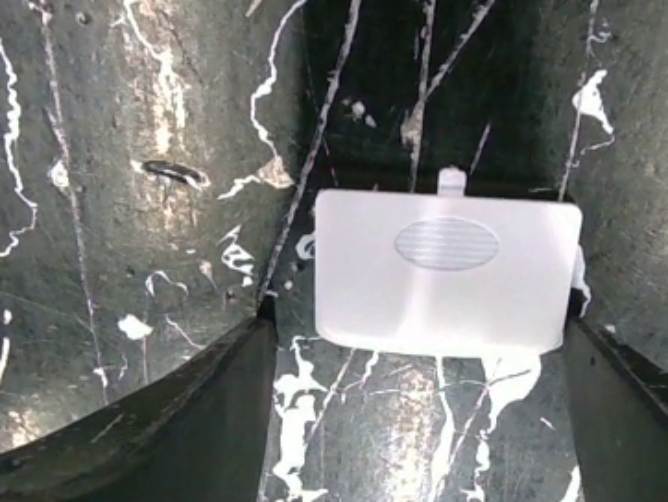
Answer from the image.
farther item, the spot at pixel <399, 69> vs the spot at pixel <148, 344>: The spot at pixel <148, 344>.
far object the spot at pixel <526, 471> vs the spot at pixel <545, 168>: The spot at pixel <526, 471>.
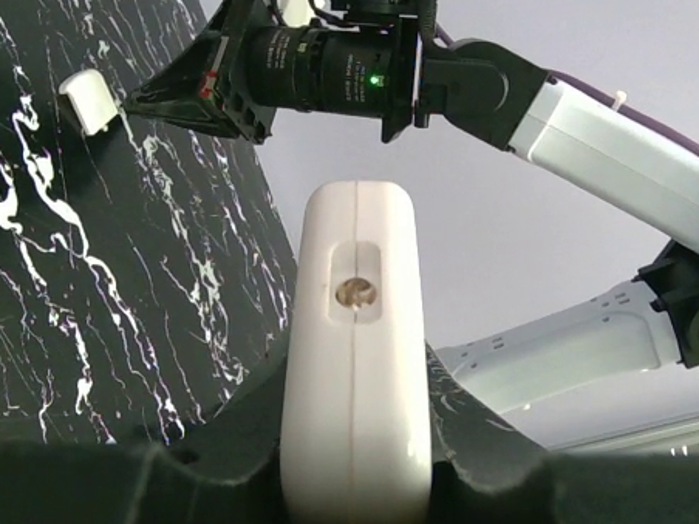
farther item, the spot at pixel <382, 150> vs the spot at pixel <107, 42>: The spot at pixel <382, 150>.
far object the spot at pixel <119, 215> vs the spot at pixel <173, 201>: The spot at pixel <173, 201>.
